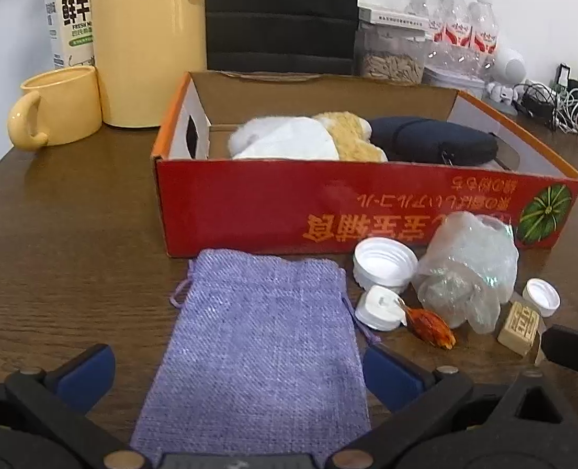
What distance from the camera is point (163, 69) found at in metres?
0.392

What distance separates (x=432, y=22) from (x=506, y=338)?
589 mm

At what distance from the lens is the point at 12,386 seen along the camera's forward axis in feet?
0.232

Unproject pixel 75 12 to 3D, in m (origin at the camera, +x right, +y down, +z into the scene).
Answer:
(-0.266, -0.295, 0.391)

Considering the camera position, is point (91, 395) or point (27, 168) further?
point (27, 168)

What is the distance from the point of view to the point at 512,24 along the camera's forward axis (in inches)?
25.01

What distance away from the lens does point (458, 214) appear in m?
0.216

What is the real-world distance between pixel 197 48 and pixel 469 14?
53.3 centimetres

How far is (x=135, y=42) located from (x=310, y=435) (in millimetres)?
404

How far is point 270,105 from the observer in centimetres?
41.2

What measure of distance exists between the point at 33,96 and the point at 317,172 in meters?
0.331

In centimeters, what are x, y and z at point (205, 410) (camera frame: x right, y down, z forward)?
(-3.4, 7.5, 15.2)

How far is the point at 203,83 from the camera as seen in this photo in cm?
38.5

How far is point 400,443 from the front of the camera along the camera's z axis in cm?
6.5

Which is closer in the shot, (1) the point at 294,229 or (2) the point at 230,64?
(1) the point at 294,229

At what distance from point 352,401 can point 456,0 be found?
0.721 m

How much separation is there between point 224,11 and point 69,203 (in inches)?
14.54

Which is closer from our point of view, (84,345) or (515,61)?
(84,345)

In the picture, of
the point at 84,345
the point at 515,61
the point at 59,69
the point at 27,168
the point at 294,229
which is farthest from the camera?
the point at 515,61

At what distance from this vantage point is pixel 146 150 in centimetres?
37.7

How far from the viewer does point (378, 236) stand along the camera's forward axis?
0.252 meters

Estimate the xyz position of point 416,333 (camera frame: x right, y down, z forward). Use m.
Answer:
(0.073, 0.055, 0.208)

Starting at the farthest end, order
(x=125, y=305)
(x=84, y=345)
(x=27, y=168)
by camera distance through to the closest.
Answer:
(x=27, y=168), (x=125, y=305), (x=84, y=345)
